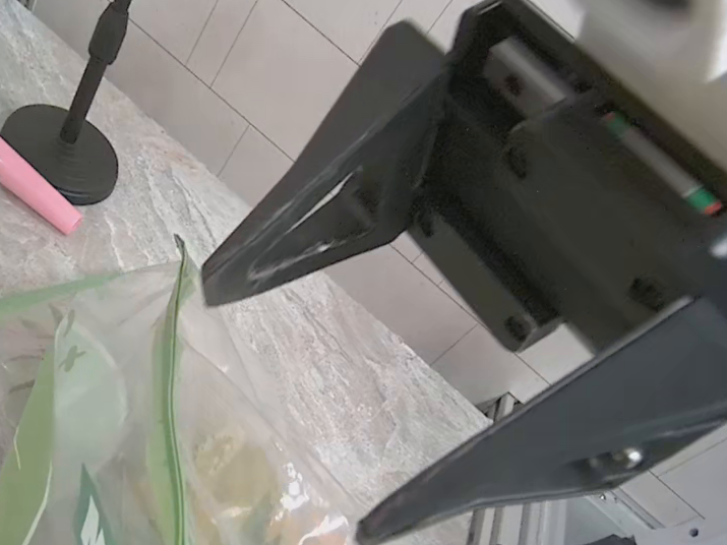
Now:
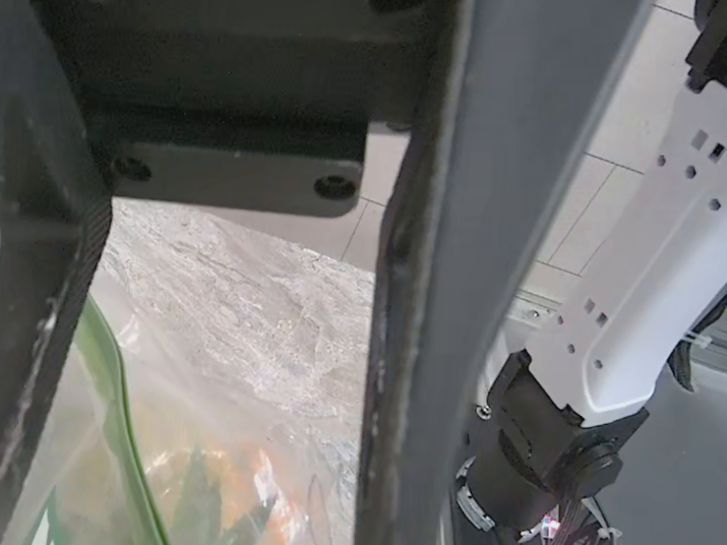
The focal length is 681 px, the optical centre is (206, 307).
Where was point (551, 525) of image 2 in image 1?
out of view
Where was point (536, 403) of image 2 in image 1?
out of view
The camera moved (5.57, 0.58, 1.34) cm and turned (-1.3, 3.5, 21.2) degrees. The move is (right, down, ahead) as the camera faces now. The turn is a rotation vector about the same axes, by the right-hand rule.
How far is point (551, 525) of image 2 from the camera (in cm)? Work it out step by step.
Same point in image 1: out of view, so can't triangulate
Depth: about 48.8 cm
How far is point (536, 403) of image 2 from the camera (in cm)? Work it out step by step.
Same point in image 1: out of view, so can't triangulate
Depth: about 44.9 cm
